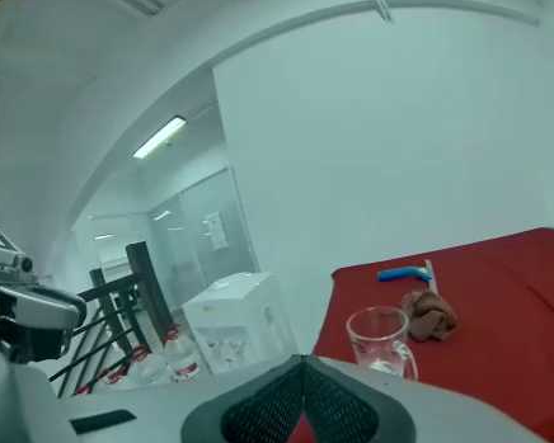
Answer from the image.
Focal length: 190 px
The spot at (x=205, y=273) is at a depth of 3625 mm.
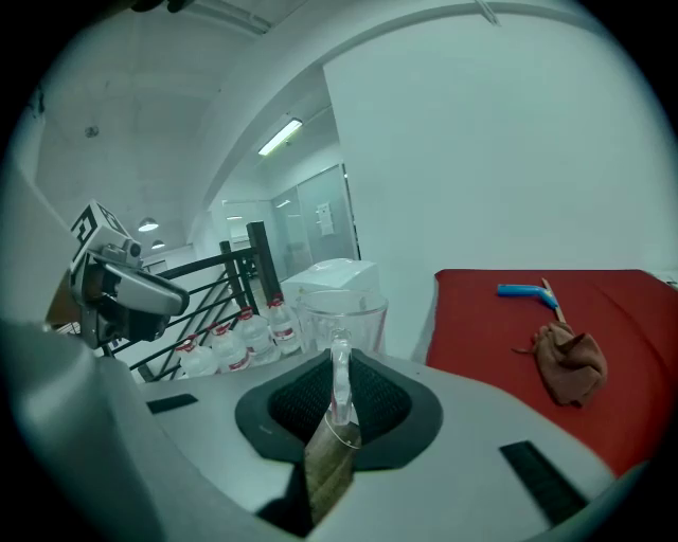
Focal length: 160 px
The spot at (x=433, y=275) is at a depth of 664 mm.
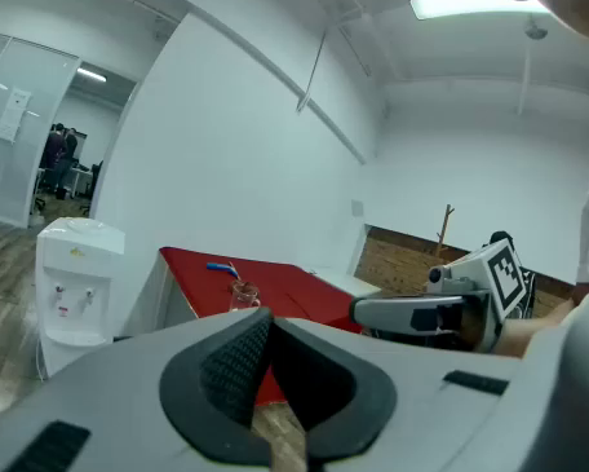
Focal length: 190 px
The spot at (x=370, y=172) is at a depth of 2519 mm.
